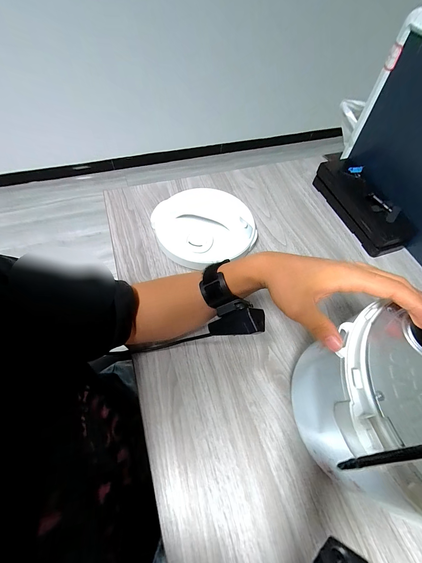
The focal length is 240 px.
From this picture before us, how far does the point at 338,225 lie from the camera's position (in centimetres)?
54.4

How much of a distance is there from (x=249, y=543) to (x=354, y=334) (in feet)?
0.904

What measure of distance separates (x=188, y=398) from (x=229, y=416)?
0.063m

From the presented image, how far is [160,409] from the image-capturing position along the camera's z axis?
13.69 inches

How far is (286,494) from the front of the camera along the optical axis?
1.006 feet

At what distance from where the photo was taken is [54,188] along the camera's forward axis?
1.581 metres

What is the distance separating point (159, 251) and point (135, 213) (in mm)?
114

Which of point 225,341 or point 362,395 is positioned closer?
point 362,395

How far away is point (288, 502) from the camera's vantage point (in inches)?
11.94

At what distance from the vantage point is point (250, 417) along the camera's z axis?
0.347 meters

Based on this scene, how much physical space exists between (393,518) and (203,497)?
0.235 m

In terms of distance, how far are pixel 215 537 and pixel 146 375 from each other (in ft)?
0.677

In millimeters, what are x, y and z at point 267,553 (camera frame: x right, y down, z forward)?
(64, 313, 279)

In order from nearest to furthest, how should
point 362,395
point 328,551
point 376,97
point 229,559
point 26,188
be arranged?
point 328,551, point 362,395, point 229,559, point 376,97, point 26,188

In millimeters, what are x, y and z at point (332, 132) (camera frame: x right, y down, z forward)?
(971, -1190, 1937)

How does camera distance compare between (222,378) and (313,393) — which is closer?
(313,393)

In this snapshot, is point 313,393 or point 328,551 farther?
point 313,393

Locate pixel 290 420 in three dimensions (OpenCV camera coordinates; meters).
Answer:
(0.113, 0.198, 0.347)

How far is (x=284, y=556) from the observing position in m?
0.277

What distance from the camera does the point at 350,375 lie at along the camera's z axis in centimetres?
21.6

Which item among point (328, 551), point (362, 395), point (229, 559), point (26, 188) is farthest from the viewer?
point (26, 188)

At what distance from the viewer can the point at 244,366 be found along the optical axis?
383 mm

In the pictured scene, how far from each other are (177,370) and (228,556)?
21.5cm
